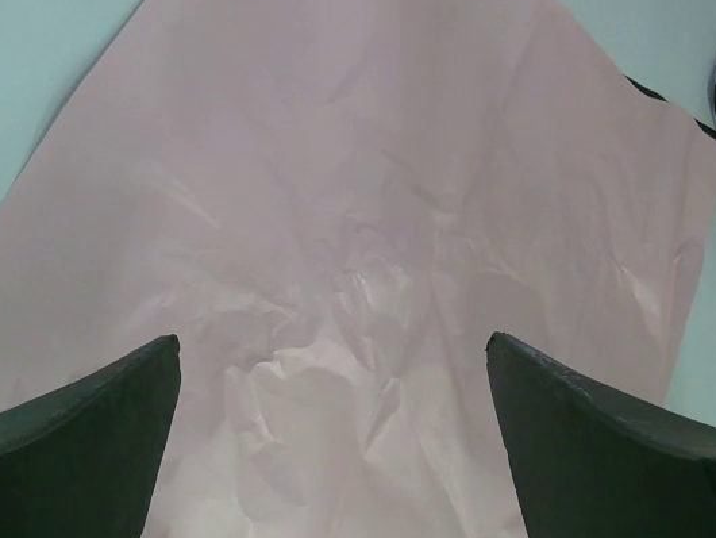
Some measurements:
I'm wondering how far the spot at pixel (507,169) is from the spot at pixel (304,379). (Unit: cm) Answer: 24.7 centimetres
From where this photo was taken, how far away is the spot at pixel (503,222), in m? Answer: 0.435 metres
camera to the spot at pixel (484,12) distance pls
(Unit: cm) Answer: 46.6 centimetres
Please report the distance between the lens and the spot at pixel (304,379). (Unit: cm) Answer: 33.5 centimetres
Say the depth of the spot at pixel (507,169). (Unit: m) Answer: 0.447 metres
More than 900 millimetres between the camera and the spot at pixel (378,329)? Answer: no
